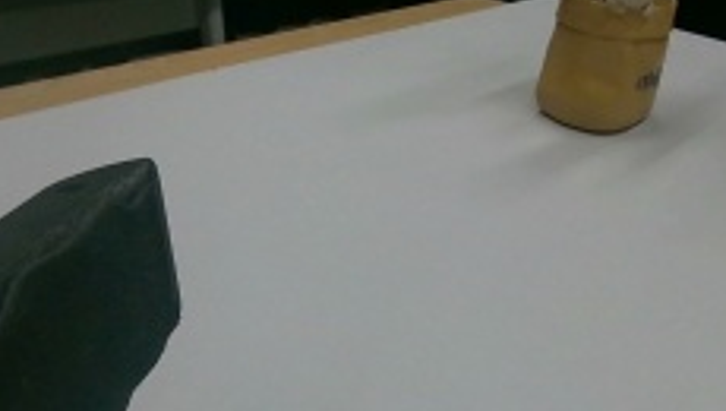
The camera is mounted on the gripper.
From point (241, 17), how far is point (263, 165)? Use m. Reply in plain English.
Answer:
About 1.658 metres apart.
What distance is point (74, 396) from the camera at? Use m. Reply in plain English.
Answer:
Somewhere near 0.071 metres.
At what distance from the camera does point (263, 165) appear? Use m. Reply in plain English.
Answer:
Its depth is about 0.371 metres.
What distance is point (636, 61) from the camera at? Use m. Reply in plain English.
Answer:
I'd say 0.387 metres.
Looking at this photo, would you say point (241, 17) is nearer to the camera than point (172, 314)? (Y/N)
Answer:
N
